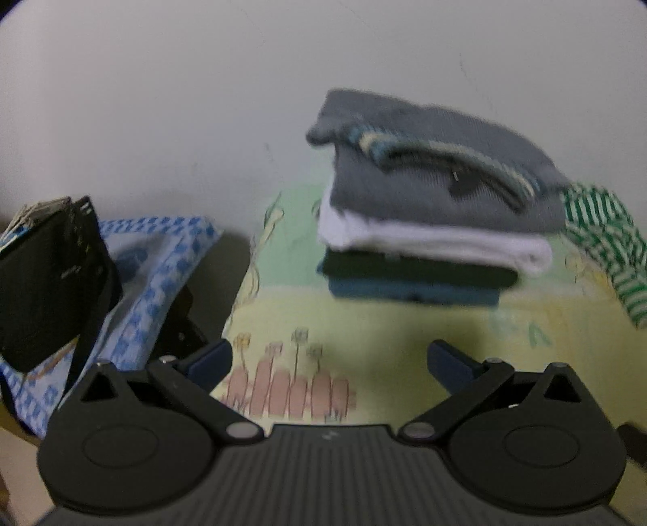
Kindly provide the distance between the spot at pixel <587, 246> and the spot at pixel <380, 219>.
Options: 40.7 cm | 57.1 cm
40.7 cm
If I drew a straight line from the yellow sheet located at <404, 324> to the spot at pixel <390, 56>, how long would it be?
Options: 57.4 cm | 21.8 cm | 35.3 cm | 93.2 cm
35.3 cm
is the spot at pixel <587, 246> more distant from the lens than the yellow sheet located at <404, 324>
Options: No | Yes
Yes
